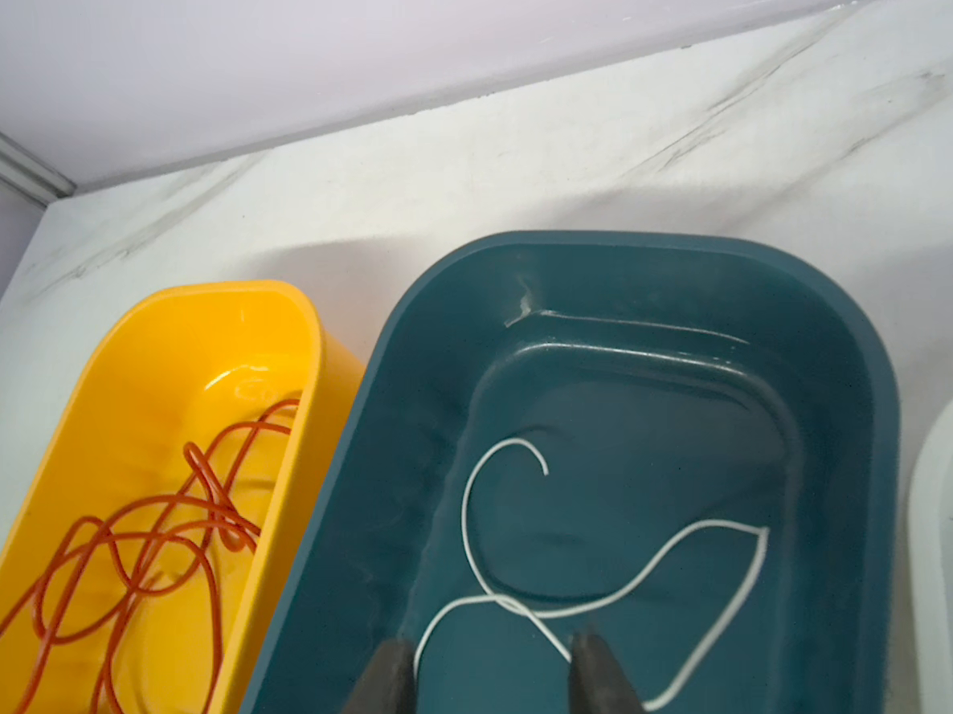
Query: If air were blown at the blue tray near (690,369) from the outside inward toward the photo's middle, which way would the blue tray near (690,369) be pushed, right or left?
Result: left
Query: From the viewpoint of someone looking out from the camera, is the blue tray near (690,369) on their right or left?
Result: right
